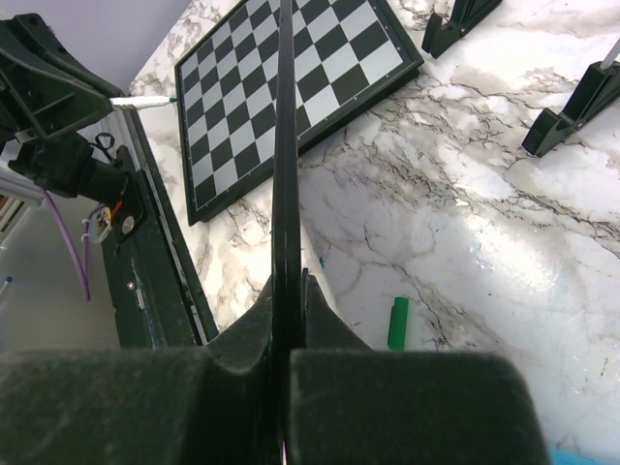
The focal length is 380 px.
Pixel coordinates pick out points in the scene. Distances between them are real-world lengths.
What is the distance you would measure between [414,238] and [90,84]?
0.305m

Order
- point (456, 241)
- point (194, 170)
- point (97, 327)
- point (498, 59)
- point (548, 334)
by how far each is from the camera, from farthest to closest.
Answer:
point (97, 327) > point (194, 170) > point (498, 59) > point (456, 241) > point (548, 334)

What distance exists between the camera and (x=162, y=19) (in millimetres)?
732

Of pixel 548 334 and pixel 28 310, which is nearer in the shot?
pixel 548 334

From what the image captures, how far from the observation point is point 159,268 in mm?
507

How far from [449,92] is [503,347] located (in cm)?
21.9

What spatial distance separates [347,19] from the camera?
1.343 feet

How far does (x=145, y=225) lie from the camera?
55.7 centimetres

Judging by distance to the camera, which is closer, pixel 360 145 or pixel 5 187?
pixel 360 145

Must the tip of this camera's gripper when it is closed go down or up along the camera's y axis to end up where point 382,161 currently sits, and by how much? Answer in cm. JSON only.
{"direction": "up", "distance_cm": 8.8}

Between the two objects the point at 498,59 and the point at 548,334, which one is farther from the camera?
the point at 498,59

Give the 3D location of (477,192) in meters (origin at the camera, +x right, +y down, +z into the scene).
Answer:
(0.129, -0.033, 0.297)

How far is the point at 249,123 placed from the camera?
1.481 feet

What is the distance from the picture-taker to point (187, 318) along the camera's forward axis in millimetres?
448

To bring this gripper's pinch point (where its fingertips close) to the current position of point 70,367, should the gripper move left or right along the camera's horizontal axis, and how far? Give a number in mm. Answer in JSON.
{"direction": "left", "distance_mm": 16}

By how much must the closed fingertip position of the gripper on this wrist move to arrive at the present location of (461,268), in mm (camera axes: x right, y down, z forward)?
(119, 6, 138)

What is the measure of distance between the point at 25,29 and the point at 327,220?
307mm

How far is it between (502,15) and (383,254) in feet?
0.764

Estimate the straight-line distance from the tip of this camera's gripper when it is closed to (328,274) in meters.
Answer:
0.206

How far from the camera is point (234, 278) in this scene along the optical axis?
0.422 meters

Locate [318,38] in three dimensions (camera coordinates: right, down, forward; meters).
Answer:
(0.006, -0.222, 0.427)

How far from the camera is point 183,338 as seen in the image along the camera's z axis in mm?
441

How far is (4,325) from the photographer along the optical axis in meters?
0.753

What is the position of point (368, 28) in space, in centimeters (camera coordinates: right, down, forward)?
(5.7, -21.1, 38.7)

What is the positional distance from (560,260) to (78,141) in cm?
58.7

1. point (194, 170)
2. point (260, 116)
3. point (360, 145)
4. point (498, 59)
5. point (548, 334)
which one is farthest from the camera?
point (194, 170)

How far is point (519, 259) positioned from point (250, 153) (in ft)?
0.972
